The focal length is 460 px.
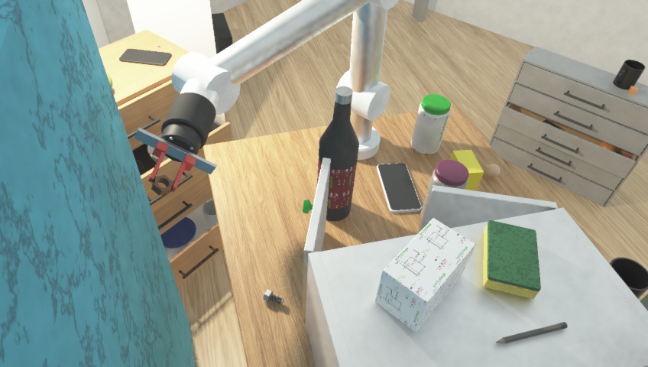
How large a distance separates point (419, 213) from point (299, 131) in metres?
0.38

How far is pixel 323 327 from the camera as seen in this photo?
0.62m

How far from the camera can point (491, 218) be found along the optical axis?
78.5 centimetres

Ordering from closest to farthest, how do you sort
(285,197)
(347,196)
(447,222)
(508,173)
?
(447,222), (347,196), (285,197), (508,173)

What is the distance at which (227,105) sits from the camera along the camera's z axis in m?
0.86

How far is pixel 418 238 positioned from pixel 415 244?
1.0 centimetres

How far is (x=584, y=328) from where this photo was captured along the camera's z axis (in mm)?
596

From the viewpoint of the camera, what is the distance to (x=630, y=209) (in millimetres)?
2207

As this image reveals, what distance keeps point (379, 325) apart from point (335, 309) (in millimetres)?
59

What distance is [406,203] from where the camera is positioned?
100.4 centimetres

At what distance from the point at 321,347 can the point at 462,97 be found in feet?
7.97

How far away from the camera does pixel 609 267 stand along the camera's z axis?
0.67 meters

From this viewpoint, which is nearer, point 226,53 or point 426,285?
point 426,285

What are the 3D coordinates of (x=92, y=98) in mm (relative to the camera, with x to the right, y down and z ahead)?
(-381, -140, 753)

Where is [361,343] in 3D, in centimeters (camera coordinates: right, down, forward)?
(4.6, 19.8, 56.6)

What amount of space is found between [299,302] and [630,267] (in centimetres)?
59.0

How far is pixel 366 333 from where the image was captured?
0.58 metres

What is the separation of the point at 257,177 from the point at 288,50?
0.32 meters

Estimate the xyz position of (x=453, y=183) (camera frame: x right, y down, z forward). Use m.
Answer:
(0.245, -0.001, 0.865)

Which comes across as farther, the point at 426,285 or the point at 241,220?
the point at 241,220

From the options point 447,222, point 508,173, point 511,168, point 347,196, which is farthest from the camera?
point 511,168

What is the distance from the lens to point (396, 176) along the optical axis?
1.06 metres
